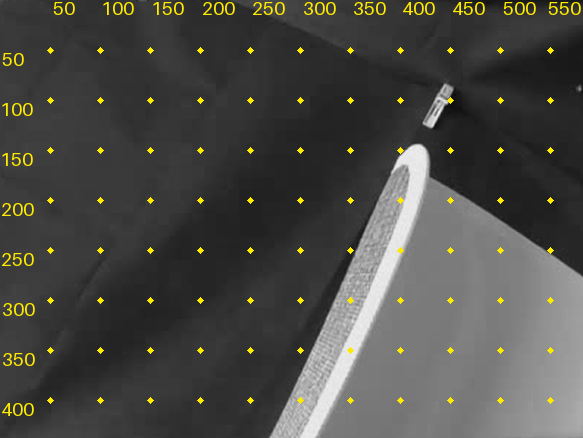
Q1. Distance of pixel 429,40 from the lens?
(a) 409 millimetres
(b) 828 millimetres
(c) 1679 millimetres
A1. (b)

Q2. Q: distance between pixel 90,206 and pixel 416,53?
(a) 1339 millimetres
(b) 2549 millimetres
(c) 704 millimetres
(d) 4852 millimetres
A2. (c)

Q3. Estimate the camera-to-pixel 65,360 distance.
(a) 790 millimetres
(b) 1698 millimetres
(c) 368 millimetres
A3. (a)

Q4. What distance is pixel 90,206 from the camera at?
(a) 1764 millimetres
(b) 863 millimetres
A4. (b)

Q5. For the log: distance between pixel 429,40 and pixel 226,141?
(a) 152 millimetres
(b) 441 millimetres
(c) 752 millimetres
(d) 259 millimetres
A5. (b)

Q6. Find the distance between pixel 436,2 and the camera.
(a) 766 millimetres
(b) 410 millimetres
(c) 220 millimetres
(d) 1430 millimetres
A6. (a)

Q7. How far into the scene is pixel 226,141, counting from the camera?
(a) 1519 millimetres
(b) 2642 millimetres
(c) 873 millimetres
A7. (c)

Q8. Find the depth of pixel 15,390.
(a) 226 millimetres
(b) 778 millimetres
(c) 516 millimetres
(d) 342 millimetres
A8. (b)

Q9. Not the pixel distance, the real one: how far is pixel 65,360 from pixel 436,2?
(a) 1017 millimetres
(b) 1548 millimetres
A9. (a)

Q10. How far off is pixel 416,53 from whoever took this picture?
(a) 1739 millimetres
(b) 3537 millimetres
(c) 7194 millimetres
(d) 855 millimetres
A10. (d)

